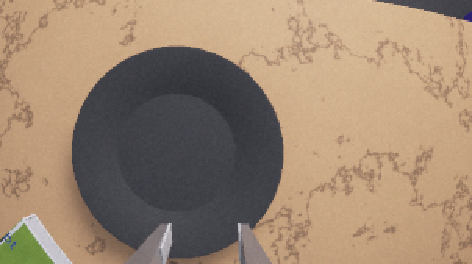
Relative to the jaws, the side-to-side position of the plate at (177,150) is 3.0 cm left.
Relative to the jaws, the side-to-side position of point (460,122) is 29.7 cm right.
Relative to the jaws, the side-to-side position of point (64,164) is 14.2 cm left.
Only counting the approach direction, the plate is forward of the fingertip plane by 12.0 cm.
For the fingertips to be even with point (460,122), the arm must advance 14.3 cm.
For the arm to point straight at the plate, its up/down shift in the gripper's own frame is 1.6 cm up.
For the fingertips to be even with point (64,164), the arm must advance 11.5 cm.
